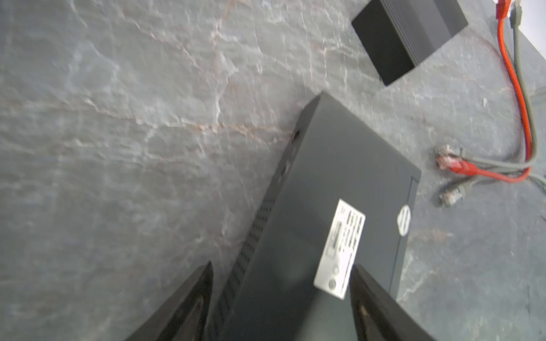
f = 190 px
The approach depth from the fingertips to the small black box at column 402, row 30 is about 13 cm.
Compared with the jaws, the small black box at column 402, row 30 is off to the right.
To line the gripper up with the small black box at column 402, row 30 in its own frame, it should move 11 cm to the right and 11 cm up.
